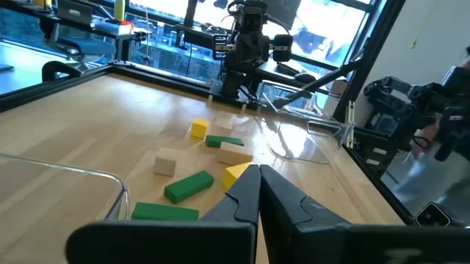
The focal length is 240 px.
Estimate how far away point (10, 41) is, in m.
3.098
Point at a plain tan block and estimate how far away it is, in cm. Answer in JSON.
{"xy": [233, 155], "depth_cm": 43.7}
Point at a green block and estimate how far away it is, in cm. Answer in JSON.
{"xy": [186, 187], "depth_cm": 35.0}
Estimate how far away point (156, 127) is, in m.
0.502
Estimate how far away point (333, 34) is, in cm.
337.4
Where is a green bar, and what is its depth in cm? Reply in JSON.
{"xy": [214, 140], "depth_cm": 48.2}
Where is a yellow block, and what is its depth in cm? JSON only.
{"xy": [200, 127], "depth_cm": 49.8}
